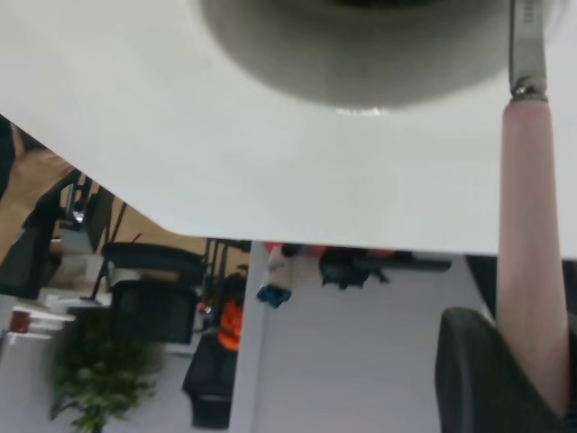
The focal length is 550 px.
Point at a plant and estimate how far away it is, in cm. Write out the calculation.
Location: (99, 373)
Edges: (62, 357), (146, 395)
Size in pixels = sqrt((146 - 62)**2 + (395 - 357)**2) = 92 px
Physical size ~ 81.9 cm
Depth = focal length * physical size / size in pixels = 550 * 81.9 / 92 = 489.6 cm
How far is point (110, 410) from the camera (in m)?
4.760
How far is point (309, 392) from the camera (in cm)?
135.0
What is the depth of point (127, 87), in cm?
36.7
